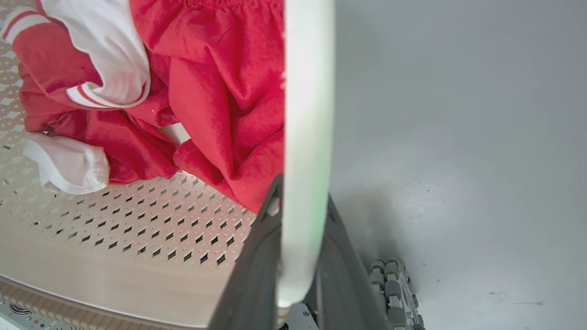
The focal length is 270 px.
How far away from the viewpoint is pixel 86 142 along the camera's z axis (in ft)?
0.784

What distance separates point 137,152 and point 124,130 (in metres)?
0.023

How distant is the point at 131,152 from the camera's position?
0.249 meters

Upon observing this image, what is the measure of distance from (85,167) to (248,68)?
0.168 meters

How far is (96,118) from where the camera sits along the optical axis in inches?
9.20

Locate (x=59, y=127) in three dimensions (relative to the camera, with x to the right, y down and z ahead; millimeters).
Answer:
(-208, -33, 232)

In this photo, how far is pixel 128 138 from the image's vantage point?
24.5 centimetres

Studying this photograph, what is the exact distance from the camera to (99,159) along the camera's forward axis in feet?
0.759

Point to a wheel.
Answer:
(397, 299)

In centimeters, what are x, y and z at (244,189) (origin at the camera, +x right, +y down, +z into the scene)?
(-3.5, 1.8, 19.1)

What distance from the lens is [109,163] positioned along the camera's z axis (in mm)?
243

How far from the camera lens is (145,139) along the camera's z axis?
0.823ft

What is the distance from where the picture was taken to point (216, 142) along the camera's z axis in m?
0.187

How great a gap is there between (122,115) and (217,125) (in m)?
0.119
